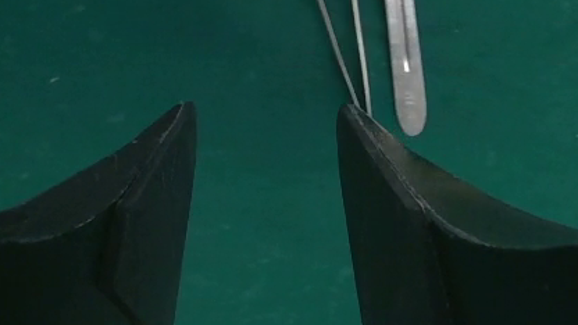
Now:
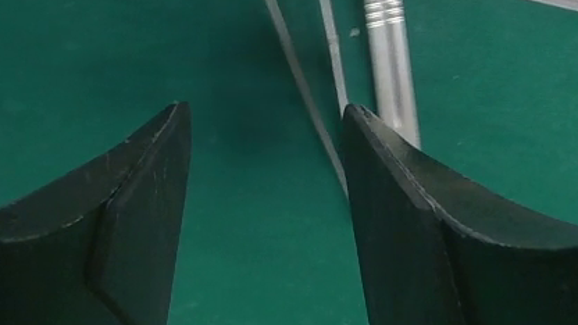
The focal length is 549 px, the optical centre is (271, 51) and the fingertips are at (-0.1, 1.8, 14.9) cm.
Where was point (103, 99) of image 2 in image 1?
[167, 33]
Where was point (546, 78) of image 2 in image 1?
[535, 35]
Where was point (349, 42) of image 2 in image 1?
out of view
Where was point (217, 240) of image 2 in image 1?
[249, 167]
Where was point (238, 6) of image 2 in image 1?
out of view
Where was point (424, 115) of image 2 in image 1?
[429, 64]
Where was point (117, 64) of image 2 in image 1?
[180, 4]
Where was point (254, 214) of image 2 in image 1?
[283, 144]
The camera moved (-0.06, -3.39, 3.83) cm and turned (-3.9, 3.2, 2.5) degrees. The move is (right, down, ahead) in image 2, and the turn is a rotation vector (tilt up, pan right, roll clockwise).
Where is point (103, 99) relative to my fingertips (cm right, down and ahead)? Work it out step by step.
Match in image 1: (167, 33)
Lens distortion: small
Without the rotation = (167, 33) rotated by (3.9, -3.2, -2.5) degrees = (133, 0)
Parallax in y = 0 − 99 = -99 px
Pixels from centre = 0 − 51 = -51 px
Depth = (focal length × move down − pixels from centre × move ahead) ÷ parallax = (549 × (-3.39) − (-51) × 3.83) ÷ (-99) = (-1861.11 − (-195.33)) ÷ (-99) = -1665.78 ÷ (-99) = 16.8 cm
Right of the camera = (x − centre x) × depth ÷ focal length = (103 − 271) × 16.8 ÷ 549 = -5.1 cm
Down from the camera = (y − centre y) × depth ÷ focal length = (99 − 51) × 16.8 ÷ 549 = 1.5 cm
Offset = (right, down, depth) − fingertips = (-5.1, 1.5, 16.8) − (-0.1, 1.8, 14.9) = (-5.0, -0.3, 1.9) cm
Between the fingers? no
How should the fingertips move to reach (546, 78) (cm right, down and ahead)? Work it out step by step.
Match in image 1: (535, 35)
Lens distortion: small
Without the rotation = (535, 35) rotated by (3.9, -3.2, -2.5) degrees = (498, -12)
Parallax in y = -12 − 78 = -90 px
Pixels from centre = -12 − 51 = -63 px
Depth = (focal length × move down − pixels from centre × move ahead) ÷ parallax = (549 × (-3.39) − (-63) × 3.83) ÷ (-90) = (-1861.11 − (-241.29)) ÷ (-90) = -1619.82 ÷ (-90) = 18.0 cm
Right of the camera = (x − centre x) × depth ÷ focal length = (546 − 271) × 18.0 ÷ 549 = 9.0 cm
Down from the camera = (y − centre y) × depth ÷ focal length = (78 − 51) × 18.0 ÷ 549 = 0.9 cm
Offset = (right, down, depth) − fingertips = (9.0, 0.9, 18.0) − (-0.1, 1.8, 14.9) = (9.1, -0.9, 3.1) cm
Between the fingers? no
